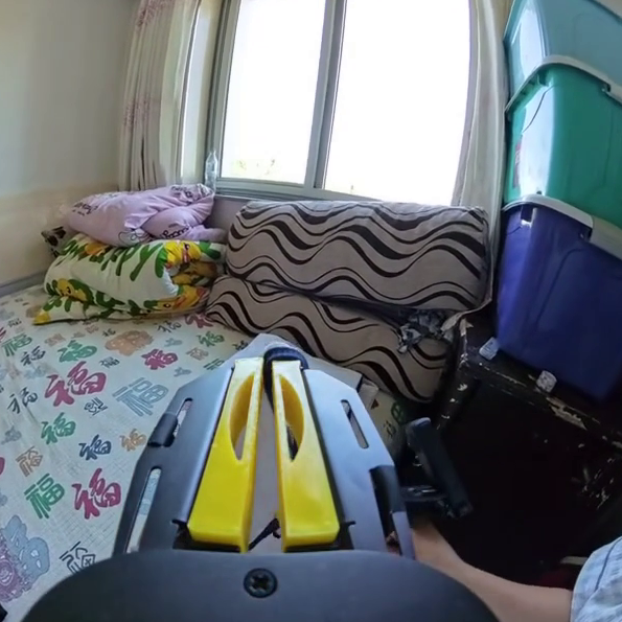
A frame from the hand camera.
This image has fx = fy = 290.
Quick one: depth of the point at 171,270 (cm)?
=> 124.6 centimetres.
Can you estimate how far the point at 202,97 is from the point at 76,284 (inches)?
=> 59.1 inches.
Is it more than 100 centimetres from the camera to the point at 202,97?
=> Yes.
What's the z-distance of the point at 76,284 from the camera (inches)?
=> 48.0 inches.
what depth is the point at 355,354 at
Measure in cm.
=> 111.1 centimetres.
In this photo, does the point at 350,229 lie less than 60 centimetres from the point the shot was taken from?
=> No.
